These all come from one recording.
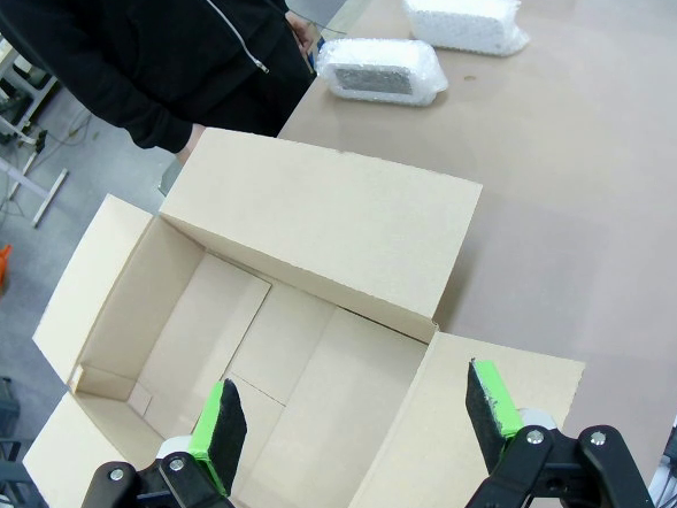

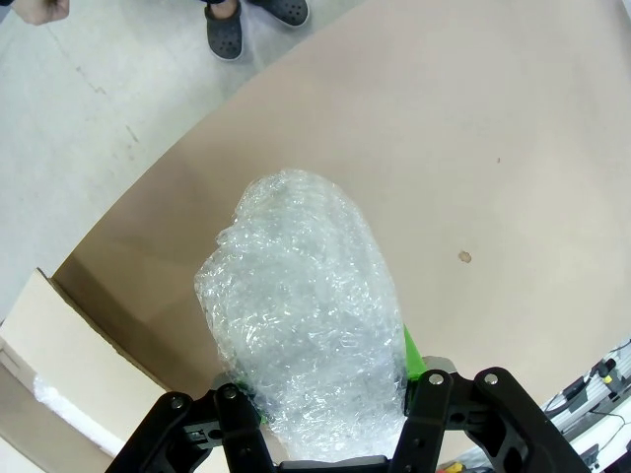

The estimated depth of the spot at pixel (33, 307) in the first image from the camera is 208.5 cm.
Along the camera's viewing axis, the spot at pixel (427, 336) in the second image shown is 36.5 cm out.
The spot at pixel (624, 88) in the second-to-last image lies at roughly 43.9 cm from the camera.
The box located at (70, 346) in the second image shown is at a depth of 21.7 cm.
